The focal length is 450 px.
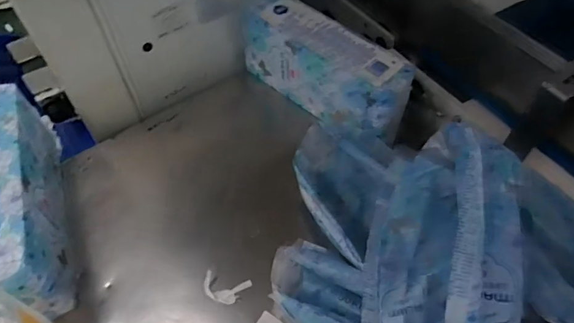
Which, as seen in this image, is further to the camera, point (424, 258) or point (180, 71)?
point (180, 71)

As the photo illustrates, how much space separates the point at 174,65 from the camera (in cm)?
86.4

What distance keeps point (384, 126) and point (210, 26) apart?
0.380 meters

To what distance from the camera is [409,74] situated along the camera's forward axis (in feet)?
2.329

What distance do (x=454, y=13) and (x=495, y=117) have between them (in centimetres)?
18.6

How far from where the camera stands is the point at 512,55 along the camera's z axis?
2.176 feet

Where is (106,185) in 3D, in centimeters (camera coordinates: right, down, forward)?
(-35.4, 4.7, 87.7)

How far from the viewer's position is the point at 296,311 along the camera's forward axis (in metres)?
0.604

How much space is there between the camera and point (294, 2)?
807 millimetres

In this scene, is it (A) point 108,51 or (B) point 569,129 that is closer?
(B) point 569,129

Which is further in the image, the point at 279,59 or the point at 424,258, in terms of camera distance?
the point at 279,59

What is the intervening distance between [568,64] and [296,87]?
439mm

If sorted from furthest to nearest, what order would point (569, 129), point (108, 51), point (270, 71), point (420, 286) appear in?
1. point (270, 71)
2. point (108, 51)
3. point (569, 129)
4. point (420, 286)

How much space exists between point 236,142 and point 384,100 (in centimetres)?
40.9

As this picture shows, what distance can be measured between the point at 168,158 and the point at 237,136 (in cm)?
17.0

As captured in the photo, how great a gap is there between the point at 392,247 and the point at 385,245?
0.011 m

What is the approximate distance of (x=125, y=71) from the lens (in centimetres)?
81.0

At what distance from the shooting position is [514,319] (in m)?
0.514

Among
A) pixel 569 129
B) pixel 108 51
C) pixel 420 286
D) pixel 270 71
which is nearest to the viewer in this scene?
pixel 420 286

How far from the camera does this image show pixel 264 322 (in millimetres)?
652

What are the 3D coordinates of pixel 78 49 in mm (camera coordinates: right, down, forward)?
(-346, -187, 742)

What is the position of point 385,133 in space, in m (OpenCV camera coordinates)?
(0.167, -0.048, 0.757)

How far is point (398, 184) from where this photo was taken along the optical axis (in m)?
0.617
